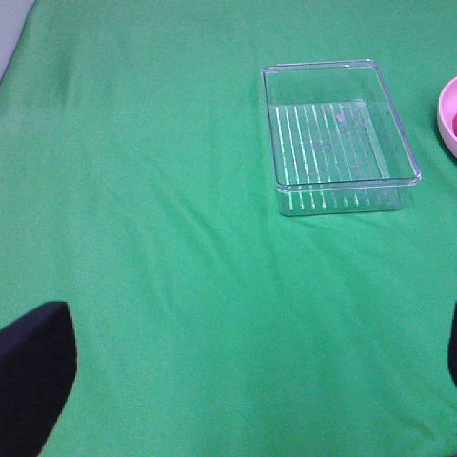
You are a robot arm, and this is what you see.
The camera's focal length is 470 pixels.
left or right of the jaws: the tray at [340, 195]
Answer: Looks like right.
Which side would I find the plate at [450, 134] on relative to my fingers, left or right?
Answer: Right, that's it.
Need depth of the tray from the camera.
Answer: Its depth is about 459 mm.
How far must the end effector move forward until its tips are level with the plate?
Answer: 383 mm along the approach axis.
